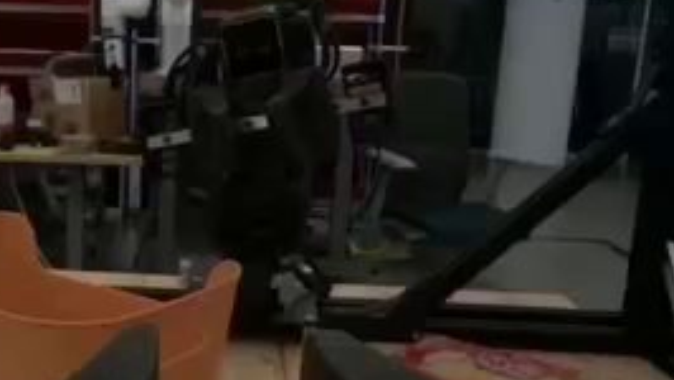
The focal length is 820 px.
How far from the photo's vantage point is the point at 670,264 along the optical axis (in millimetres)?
803

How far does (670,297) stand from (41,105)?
2.596 metres

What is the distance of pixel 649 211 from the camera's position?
801mm

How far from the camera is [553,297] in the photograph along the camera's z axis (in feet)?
3.125

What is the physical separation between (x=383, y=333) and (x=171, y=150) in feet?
0.937

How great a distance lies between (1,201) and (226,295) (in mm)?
2553

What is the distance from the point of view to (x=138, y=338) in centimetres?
9.5

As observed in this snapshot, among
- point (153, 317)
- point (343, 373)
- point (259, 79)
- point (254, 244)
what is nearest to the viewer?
point (343, 373)

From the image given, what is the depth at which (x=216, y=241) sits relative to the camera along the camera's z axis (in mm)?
763

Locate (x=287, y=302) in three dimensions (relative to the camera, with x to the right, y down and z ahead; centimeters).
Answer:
(-4.9, 10.8, 79.3)

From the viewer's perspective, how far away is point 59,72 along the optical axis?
117.26 inches

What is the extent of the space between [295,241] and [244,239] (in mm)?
49

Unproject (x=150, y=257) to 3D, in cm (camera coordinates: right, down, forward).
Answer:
(-73.0, 26.3, 314.8)

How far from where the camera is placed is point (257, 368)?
705 mm

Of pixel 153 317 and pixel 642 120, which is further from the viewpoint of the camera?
pixel 642 120

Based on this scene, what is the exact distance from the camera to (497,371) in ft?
2.397

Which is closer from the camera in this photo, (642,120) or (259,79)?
(259,79)

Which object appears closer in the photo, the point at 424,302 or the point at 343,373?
the point at 343,373

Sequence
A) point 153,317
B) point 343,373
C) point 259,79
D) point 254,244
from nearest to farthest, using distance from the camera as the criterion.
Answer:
point 343,373
point 153,317
point 259,79
point 254,244

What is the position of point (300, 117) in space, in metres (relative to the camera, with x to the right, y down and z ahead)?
(-0.029, -0.052, 0.603)

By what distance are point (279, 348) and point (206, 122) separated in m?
0.261

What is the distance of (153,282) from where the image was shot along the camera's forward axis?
90.1cm

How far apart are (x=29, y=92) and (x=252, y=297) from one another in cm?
282.9
